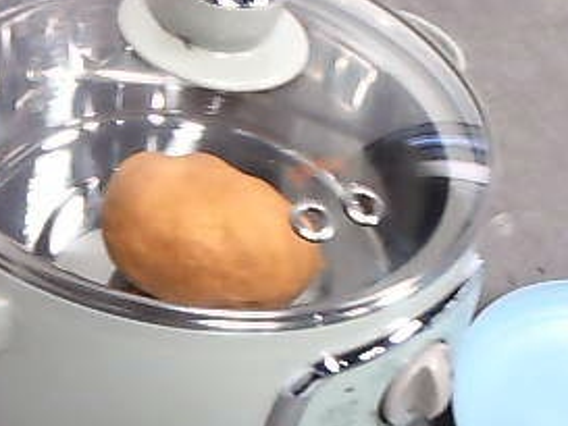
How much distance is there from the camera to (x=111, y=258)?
16.16 inches

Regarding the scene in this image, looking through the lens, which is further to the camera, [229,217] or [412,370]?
[229,217]

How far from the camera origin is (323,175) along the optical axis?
1.532 feet

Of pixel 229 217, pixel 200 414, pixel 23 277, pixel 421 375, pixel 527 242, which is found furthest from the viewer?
pixel 527 242

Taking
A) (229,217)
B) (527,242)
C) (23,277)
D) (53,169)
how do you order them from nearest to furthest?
(23,277)
(229,217)
(53,169)
(527,242)

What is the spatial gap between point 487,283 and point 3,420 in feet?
0.943

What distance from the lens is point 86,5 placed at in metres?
0.430

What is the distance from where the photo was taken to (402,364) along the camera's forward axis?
1.141 ft

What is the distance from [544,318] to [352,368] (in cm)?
21.3

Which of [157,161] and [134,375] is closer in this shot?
[134,375]

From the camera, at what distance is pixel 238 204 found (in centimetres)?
39.5

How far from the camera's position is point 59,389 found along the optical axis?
0.333 meters

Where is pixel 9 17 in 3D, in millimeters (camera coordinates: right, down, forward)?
(-109, -77, 406)

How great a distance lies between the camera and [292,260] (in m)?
0.395

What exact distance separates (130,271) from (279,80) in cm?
10.5

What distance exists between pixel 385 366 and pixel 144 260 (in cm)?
11.2

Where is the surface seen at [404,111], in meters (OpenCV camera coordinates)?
(0.056, -0.048, 0.445)

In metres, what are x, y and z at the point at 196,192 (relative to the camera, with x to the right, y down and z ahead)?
(-0.035, -0.008, 0.395)

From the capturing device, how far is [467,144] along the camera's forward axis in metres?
0.415

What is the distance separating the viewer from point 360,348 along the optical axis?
331mm

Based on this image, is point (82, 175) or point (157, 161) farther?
point (82, 175)

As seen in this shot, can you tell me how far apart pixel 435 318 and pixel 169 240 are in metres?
0.112

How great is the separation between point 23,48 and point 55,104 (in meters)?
0.030
